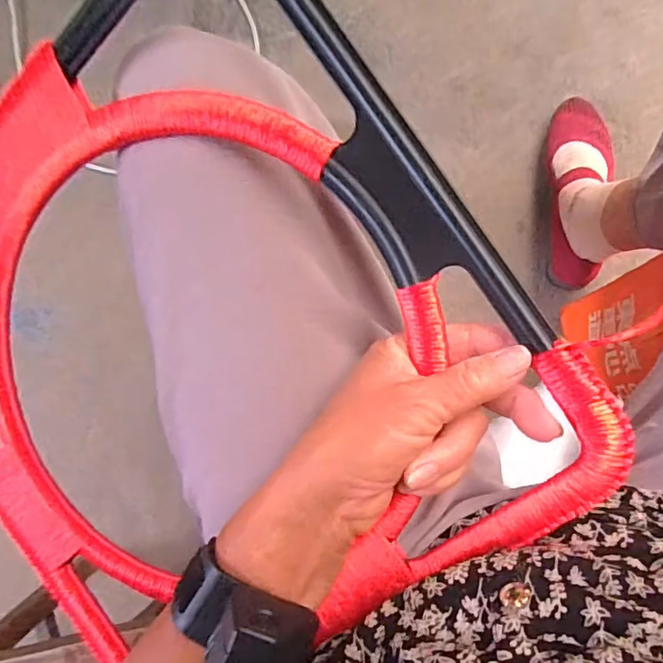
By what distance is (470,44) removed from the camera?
84.9 cm

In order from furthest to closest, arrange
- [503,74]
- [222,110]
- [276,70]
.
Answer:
[503,74], [276,70], [222,110]

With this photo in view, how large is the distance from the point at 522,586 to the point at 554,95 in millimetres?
766

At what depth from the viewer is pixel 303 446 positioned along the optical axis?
0.254 metres

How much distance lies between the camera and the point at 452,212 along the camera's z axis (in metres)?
0.253

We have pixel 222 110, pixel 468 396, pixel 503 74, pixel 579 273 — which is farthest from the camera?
pixel 503 74

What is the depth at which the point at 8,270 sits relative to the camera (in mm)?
346

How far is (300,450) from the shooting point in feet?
0.835

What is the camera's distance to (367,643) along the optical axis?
229 mm

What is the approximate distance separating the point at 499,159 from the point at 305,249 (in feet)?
1.981

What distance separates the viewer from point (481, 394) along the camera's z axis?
23.4 cm

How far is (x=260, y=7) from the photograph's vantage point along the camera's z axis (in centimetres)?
90.5

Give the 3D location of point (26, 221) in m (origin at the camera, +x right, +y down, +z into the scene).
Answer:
(-0.163, -0.055, 0.330)

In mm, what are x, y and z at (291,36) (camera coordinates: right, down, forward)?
(-49, -429, 900)

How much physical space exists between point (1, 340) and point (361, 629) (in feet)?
0.896

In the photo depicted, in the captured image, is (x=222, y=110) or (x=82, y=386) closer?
(x=222, y=110)

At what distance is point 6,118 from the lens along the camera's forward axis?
323 mm

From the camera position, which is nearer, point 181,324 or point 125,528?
point 181,324

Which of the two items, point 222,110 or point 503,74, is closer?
point 222,110

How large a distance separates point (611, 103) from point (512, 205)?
19.1 cm

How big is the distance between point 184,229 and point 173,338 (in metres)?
0.057

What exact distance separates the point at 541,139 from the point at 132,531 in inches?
34.70

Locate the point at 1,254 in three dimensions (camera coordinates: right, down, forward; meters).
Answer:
(-0.182, -0.038, 0.340)
